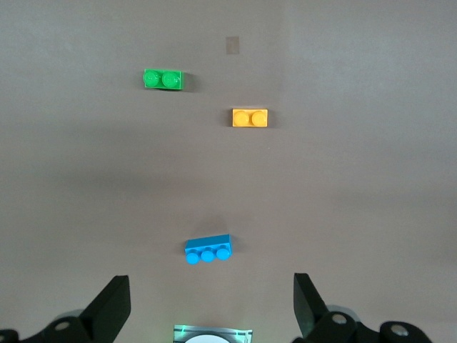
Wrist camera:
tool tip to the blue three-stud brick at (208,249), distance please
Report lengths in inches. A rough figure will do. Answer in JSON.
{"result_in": 17}
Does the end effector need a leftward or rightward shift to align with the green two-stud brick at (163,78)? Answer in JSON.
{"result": "left"}
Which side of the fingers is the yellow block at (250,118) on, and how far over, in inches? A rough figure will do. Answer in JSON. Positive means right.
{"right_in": 2}
